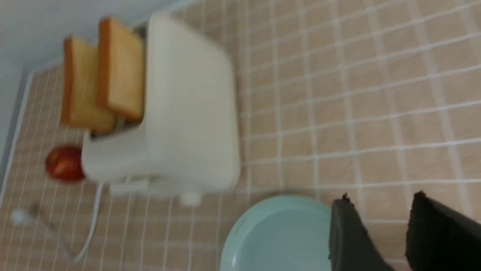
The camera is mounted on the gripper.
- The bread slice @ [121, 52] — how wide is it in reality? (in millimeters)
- From the image, the width of the bread slice @ [121, 52] is estimated at 50 millimeters.
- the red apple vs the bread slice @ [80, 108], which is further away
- In terms of distance to the camera, between the red apple and the bread slice @ [80, 108] the larger belongs to the red apple.
